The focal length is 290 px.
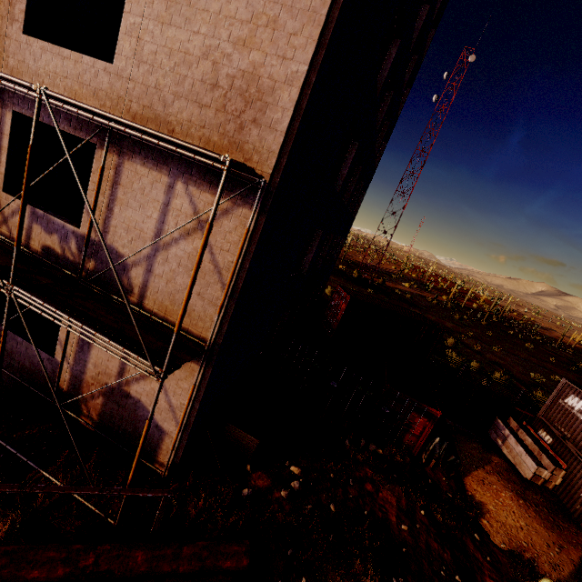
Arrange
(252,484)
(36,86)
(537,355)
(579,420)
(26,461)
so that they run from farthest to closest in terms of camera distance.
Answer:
(537,355) > (579,420) > (252,484) > (26,461) > (36,86)

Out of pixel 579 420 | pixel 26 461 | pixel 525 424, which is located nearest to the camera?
pixel 26 461

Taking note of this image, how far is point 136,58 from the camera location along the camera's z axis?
653cm

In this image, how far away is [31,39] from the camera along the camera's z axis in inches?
284

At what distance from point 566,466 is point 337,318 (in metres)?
12.8

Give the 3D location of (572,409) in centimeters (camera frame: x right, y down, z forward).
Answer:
(1448, 610, 1497)

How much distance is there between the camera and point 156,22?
628 centimetres

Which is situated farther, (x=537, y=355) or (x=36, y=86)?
(x=537, y=355)

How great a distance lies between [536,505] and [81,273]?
62.8 feet

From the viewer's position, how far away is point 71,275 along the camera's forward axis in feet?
26.2

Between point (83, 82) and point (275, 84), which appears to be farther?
point (83, 82)

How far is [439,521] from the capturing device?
402 inches

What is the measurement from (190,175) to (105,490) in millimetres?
6622

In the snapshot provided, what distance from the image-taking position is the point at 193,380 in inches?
291

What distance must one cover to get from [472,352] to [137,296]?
54.9 meters

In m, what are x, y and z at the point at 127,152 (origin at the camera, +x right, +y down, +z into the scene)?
(-3.89, -3.31, 6.94)

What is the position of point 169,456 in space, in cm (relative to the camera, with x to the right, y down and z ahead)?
(-318, 432, 762)

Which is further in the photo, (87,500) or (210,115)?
(87,500)

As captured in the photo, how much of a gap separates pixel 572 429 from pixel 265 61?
2048cm

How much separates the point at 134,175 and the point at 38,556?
300 inches

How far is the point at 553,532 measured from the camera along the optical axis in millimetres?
11297

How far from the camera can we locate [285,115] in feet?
19.2

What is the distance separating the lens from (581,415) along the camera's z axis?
1437cm
